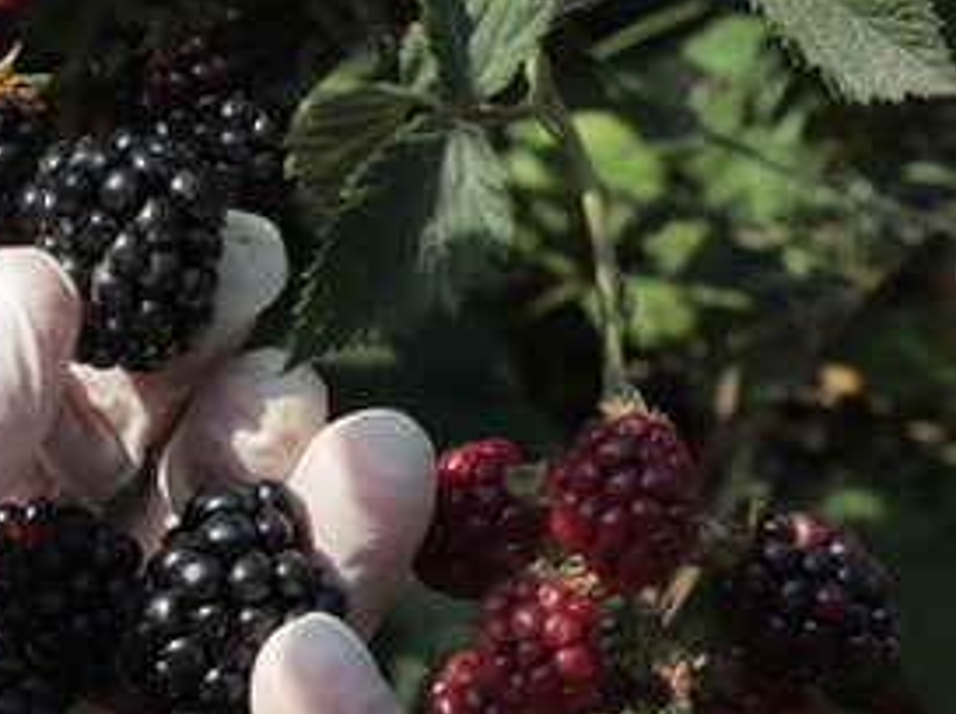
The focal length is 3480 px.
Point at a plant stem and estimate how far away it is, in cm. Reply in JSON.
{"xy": [593, 236], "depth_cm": 43.7}
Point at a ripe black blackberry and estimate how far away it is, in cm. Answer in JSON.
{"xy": [131, 239], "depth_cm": 41.8}
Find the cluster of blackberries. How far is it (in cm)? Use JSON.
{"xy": [607, 603], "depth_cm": 42.2}
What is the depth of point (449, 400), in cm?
53.5
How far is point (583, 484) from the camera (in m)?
0.410
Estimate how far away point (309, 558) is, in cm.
42.7
